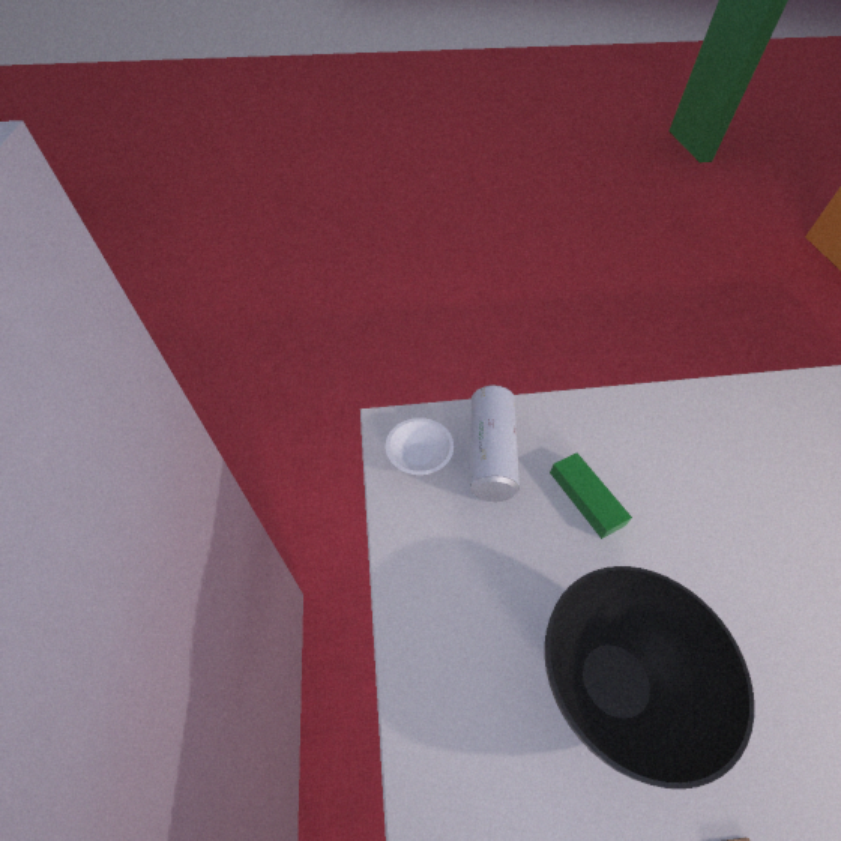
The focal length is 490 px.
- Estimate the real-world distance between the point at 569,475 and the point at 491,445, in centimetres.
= 10
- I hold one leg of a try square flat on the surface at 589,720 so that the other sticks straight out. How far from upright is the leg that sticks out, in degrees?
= 48
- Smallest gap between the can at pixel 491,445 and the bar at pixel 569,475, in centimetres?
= 4
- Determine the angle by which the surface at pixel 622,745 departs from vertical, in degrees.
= 40
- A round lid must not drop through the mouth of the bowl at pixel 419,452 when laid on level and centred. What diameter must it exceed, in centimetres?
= 7
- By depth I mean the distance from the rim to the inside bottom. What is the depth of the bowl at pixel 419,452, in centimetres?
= 2
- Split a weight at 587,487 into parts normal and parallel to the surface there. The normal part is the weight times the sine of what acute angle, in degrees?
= 90
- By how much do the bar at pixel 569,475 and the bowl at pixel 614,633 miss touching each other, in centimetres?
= 7
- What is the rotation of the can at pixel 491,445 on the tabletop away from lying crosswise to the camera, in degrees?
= 86
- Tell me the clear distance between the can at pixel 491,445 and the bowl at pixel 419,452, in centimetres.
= 2
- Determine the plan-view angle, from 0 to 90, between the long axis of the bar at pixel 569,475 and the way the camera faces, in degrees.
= 28
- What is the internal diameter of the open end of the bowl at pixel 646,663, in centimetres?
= 15
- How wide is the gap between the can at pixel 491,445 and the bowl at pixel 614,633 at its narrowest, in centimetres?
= 12
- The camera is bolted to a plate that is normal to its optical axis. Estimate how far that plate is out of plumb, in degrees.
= 53
